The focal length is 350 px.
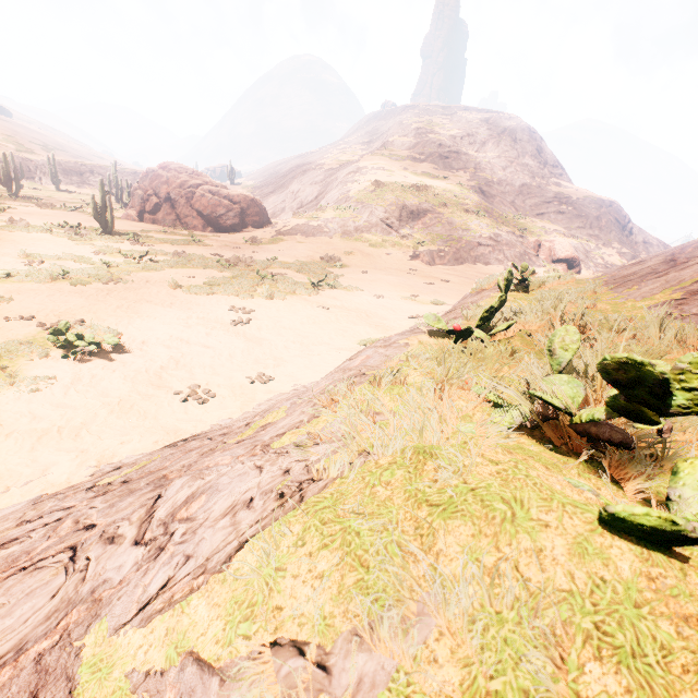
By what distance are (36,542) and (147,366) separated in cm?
547

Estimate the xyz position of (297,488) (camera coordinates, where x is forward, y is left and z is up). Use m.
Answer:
(1.16, 0.17, -0.46)

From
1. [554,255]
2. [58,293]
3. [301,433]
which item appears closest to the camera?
[301,433]

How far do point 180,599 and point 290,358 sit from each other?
694 cm

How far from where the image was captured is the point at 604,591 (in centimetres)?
66

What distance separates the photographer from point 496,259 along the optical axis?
29891mm

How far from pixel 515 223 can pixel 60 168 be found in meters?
68.8

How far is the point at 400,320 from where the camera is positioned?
470 inches

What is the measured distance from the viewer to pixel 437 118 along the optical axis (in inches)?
2576

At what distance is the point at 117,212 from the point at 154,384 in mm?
34887

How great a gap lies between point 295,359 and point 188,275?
8.89m

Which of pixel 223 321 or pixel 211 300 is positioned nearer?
pixel 223 321

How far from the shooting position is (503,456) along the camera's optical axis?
106 centimetres

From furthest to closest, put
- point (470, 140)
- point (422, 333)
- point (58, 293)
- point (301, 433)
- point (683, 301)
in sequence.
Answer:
point (470, 140) → point (58, 293) → point (683, 301) → point (422, 333) → point (301, 433)

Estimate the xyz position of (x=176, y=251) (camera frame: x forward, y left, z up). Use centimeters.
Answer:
(1702, 843, 476)

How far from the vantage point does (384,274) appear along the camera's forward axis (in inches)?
826

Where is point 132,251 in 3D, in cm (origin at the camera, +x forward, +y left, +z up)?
(1644, 1020, 460)

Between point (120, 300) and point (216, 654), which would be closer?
point (216, 654)

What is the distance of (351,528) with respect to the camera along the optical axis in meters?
0.88

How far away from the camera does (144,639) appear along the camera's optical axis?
0.96 meters

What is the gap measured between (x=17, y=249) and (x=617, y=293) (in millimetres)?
19699

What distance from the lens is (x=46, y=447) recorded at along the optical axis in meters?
4.41

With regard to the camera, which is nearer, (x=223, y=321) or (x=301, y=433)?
(x=301, y=433)
